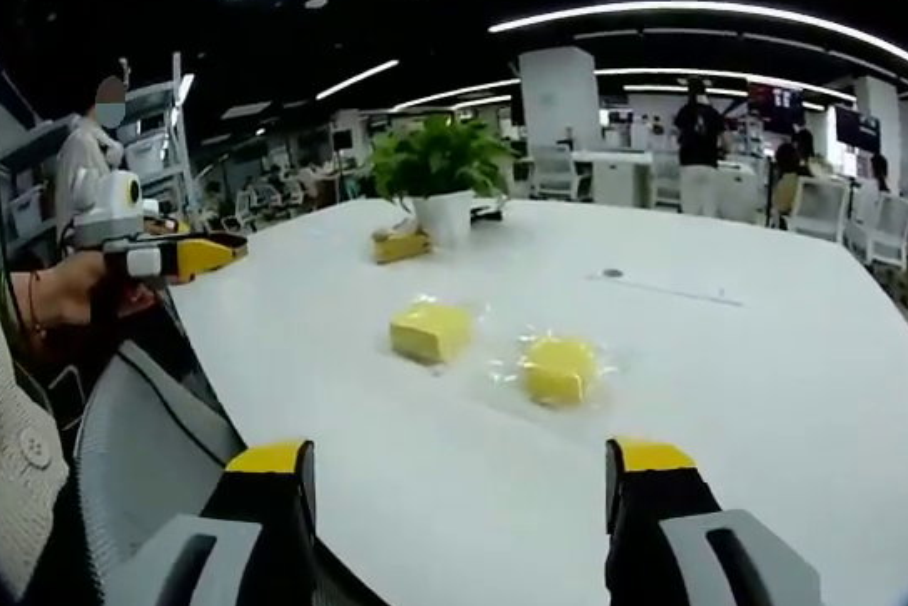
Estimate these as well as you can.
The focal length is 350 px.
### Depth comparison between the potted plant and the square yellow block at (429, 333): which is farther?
The potted plant

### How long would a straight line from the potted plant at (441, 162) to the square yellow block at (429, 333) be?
48 centimeters

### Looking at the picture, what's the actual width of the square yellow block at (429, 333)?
10 centimeters

